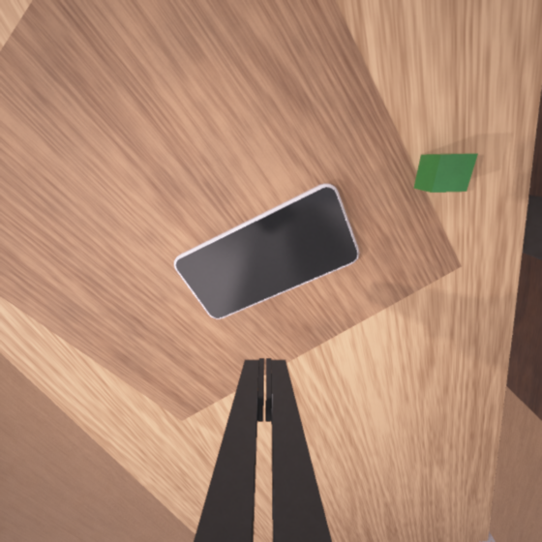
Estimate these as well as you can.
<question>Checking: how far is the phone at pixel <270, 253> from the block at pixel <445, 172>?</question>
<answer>Approx. 0.142m</answer>
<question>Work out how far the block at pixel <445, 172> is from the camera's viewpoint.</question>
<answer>Approx. 0.173m</answer>
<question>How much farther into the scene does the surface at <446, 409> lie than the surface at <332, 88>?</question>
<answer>Approx. 0.150m</answer>
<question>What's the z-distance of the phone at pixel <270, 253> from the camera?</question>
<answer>Approx. 0.218m</answer>
